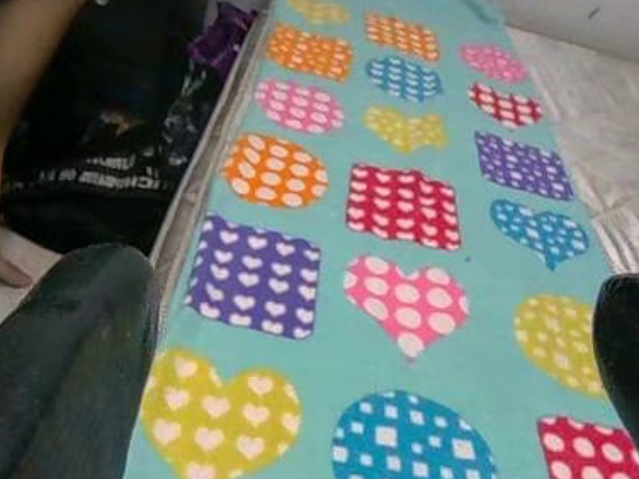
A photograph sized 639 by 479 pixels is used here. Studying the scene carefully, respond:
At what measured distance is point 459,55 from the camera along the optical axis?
117.1 cm

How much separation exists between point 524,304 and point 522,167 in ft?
0.946

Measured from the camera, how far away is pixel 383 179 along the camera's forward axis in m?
0.813

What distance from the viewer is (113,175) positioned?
44.59 inches

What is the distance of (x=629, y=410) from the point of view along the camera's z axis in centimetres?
9.2

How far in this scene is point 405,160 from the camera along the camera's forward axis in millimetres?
860

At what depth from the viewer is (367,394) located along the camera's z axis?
0.556m

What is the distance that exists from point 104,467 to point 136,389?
15 mm

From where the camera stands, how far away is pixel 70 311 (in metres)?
0.077

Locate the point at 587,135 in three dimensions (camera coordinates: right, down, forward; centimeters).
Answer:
(41.9, -16.3, 106.8)

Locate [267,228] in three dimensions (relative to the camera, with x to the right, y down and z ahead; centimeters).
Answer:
(-5.0, -1.1, 68.9)

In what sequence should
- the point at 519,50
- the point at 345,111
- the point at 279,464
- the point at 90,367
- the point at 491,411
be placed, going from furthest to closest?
the point at 519,50 > the point at 345,111 > the point at 491,411 > the point at 279,464 > the point at 90,367

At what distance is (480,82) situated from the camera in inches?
43.58

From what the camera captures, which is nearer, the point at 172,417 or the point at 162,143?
the point at 172,417

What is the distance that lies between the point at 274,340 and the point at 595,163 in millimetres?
637

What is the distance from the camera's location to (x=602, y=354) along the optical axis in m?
0.099

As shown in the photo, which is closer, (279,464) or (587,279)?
(279,464)

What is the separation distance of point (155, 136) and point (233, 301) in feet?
2.063

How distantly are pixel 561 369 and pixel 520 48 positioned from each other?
2.730ft

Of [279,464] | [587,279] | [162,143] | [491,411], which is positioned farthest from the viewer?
[162,143]

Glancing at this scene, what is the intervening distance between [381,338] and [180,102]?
2.138ft

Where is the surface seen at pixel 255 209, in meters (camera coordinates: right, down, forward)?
(-0.063, -0.030, 0.708)

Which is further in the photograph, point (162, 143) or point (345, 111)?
point (162, 143)
